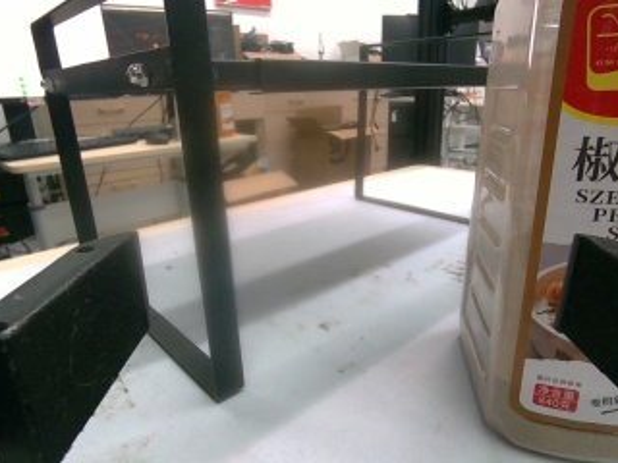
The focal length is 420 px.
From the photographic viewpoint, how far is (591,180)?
0.130 m

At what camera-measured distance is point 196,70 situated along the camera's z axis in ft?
0.484

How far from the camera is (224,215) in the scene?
0.171 metres

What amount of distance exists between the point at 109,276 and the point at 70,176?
282mm

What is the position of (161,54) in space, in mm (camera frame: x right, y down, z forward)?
(-53, -64, 151)

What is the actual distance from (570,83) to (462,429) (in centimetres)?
13.9

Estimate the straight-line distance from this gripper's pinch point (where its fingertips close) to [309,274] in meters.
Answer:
0.212

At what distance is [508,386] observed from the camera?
159 millimetres

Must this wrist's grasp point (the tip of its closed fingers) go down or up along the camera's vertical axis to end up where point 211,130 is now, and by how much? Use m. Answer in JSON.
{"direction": "up", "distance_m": 0.046}

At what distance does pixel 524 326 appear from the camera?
151 millimetres

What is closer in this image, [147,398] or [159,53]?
[159,53]

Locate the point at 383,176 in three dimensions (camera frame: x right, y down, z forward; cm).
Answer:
(11.6, -8.6, 65.9)

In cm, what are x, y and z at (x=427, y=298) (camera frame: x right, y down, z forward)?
(8.1, 4.5, 28.5)

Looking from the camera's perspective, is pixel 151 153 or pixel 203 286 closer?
pixel 203 286

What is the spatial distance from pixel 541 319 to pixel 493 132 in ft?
0.258

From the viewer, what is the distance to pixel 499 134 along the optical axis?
0.547ft

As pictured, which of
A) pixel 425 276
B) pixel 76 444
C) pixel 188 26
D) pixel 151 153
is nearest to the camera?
pixel 188 26

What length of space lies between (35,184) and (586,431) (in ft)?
5.428

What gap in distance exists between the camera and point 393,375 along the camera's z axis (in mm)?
211

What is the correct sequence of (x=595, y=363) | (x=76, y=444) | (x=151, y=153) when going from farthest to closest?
(x=151, y=153) > (x=76, y=444) > (x=595, y=363)

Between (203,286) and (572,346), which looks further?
(203,286)

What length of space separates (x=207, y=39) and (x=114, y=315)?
108 millimetres

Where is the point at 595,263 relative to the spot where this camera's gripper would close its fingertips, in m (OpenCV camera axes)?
(0.046, -0.001, -0.033)

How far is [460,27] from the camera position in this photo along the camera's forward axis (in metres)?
1.419

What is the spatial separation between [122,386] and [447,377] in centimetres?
16.1

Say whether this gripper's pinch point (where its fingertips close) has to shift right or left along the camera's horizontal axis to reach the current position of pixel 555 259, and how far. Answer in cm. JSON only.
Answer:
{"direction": "right", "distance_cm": 7.3}

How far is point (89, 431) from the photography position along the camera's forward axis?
180 mm
